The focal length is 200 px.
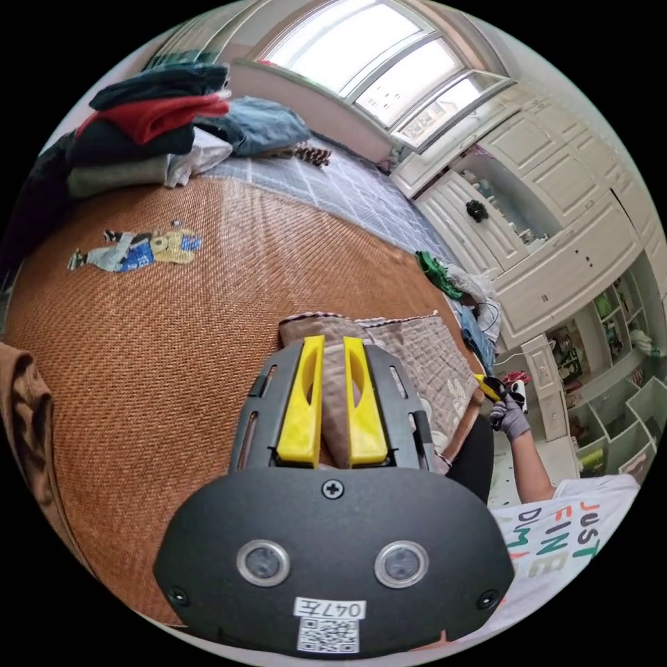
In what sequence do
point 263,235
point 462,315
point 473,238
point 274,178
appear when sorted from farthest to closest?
point 473,238, point 462,315, point 274,178, point 263,235

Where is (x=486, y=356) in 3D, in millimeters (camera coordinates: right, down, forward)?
(1085, 126, 1170)

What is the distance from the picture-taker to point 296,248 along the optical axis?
464mm

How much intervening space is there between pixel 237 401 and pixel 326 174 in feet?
4.427

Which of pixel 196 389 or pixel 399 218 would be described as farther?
pixel 399 218

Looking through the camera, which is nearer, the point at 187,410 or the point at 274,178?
the point at 187,410

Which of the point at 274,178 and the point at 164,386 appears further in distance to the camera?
the point at 274,178

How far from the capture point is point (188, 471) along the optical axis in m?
0.158

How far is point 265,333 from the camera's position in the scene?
310 mm

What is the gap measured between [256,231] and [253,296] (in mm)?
199

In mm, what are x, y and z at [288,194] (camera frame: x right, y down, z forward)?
(-169, -513, 572)

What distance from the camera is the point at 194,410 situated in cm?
19.7

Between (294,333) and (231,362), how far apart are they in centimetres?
10.5

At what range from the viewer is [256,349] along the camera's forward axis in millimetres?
287

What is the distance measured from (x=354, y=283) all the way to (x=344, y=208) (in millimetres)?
542

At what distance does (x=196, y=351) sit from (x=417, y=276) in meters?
1.037

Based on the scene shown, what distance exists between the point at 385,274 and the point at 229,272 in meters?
0.577

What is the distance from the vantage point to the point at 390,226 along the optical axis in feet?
3.858

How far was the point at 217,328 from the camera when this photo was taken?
0.261 metres

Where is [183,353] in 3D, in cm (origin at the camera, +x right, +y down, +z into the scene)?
(-20.6, 2.0, 21.6)

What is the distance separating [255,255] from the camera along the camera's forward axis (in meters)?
0.368

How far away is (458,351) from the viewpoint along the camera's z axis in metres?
0.841

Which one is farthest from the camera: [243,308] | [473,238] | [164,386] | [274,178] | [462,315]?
[473,238]
